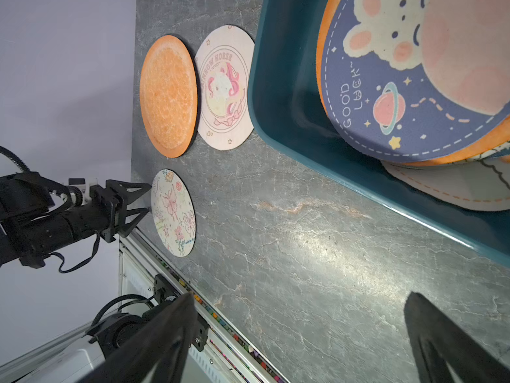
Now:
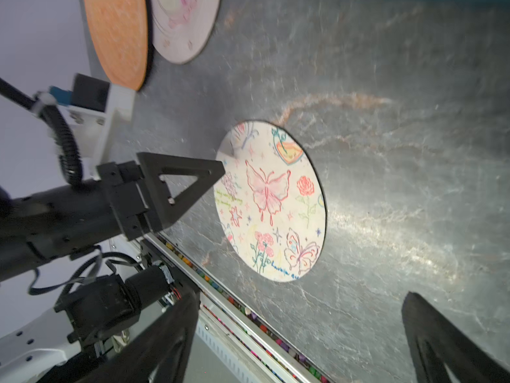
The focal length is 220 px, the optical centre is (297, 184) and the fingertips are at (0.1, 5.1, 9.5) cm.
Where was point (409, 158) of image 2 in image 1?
[381, 256]
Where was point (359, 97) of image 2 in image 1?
[350, 210]
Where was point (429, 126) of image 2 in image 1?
[393, 238]
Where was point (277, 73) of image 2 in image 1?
[295, 178]
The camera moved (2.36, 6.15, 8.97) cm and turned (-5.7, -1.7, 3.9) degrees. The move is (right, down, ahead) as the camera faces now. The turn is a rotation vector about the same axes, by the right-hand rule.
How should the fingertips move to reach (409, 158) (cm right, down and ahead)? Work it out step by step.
Match in image 1: (381, 256)
Lens distortion: small, but non-square pixels can throw off triangulation
Depth by eye: about 16.4 cm
Right of the camera = (x - centre x) * depth / focal length = (409 - 297) * 16.4 / 220 = 8.3 cm
Down from the camera = (y - centre y) * depth / focal length = (158 - 184) * 16.4 / 220 = -1.9 cm
From the fingertips = (right, down, depth) - fingertips = (8.3, -1.9, 16.4) - (0.1, 5.1, 9.5) = (8.2, -7.0, 6.9) cm
If I closed now, would that point be between the fingertips? no
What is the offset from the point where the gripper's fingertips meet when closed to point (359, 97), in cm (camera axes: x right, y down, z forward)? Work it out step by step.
Match in image 1: (350, 210)
Lens distortion: small, but non-square pixels can throw off triangulation
Depth by eye: about 17.3 cm
Right of the camera: about 4.9 cm
Down from the camera: about -6.3 cm
From the fingertips = (right, down, depth) - fingertips = (4.9, -6.3, 17.3) - (0.1, 5.1, 9.5) = (4.8, -11.4, 7.8) cm
If I closed now, would that point be between the fingertips? no
